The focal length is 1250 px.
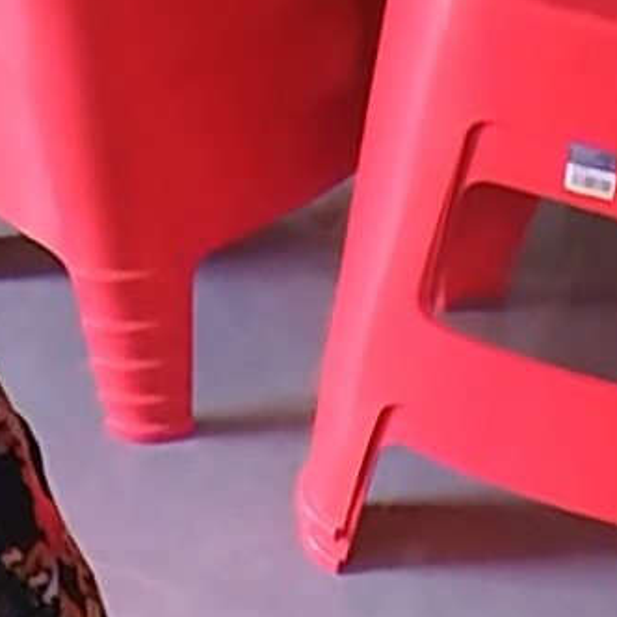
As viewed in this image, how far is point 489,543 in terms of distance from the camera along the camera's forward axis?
102.5 centimetres

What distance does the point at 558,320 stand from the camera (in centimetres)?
122.4

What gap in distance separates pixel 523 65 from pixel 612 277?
513 millimetres

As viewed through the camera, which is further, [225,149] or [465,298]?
[465,298]

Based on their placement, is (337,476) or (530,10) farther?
(337,476)

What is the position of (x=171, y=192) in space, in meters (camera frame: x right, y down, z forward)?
(-0.096, -0.082, 0.905)

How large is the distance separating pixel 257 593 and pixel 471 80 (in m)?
0.453

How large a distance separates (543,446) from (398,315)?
0.126m

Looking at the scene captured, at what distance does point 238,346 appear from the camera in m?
1.178

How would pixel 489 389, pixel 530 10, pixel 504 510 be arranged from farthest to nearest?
1. pixel 504 510
2. pixel 489 389
3. pixel 530 10

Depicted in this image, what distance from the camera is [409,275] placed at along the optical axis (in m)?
0.783

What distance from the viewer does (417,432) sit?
0.851 metres

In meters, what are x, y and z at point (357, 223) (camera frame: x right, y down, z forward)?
(0.032, -0.054, 0.811)

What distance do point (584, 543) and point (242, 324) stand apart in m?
0.390

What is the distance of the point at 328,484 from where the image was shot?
3.066ft

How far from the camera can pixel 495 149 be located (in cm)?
70.2

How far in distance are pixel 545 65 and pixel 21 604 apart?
0.469 meters

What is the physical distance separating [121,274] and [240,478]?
0.202 m

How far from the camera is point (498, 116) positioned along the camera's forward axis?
0.688 meters

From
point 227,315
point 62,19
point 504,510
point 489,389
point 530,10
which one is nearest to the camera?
point 530,10

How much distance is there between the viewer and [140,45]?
0.875 m

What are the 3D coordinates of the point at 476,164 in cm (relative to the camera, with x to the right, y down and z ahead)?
(9.7, -8.3, 71.9)

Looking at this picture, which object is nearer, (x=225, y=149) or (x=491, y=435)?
(x=491, y=435)
